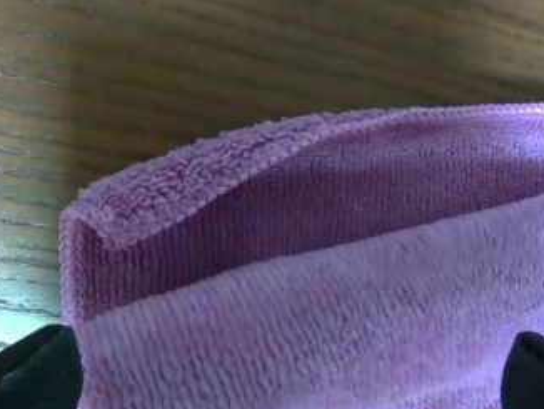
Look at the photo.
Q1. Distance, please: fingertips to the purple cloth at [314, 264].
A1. My estimate: 3.1 centimetres.

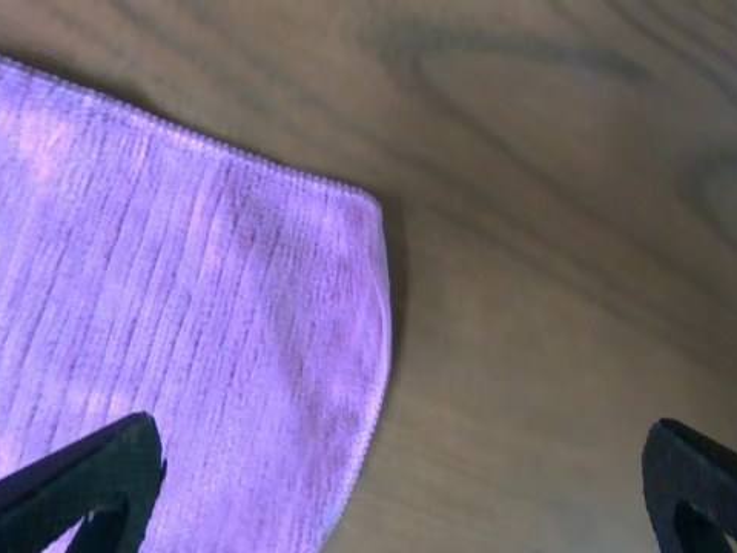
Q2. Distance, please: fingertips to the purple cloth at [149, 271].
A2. My estimate: 12.4 centimetres.

